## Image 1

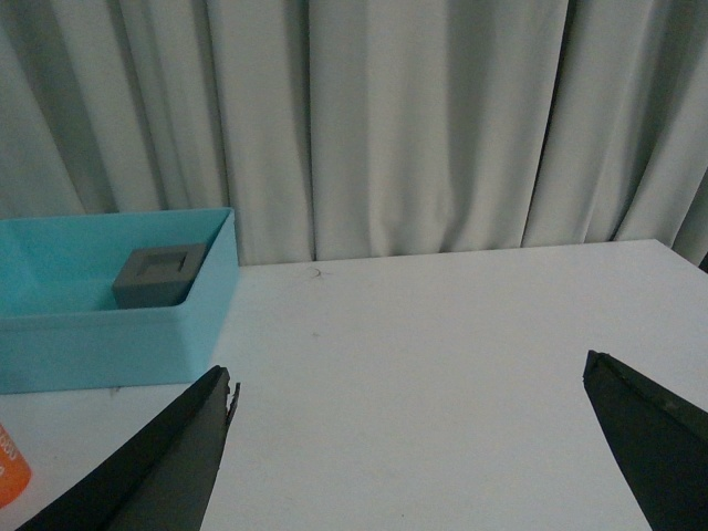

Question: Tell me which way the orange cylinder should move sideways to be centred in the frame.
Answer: right

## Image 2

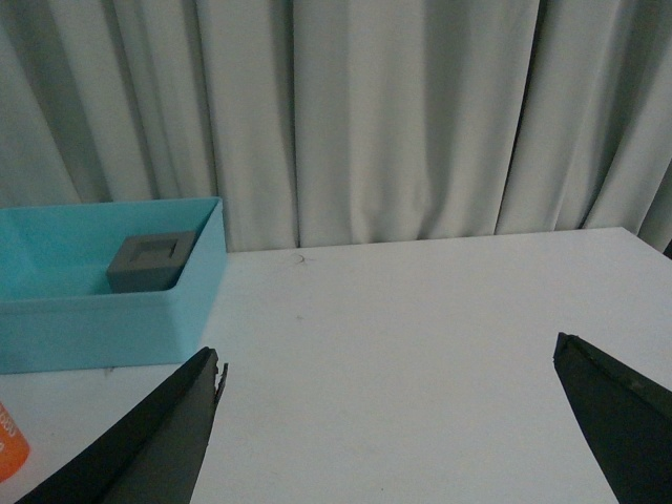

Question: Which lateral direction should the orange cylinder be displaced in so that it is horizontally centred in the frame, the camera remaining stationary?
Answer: right

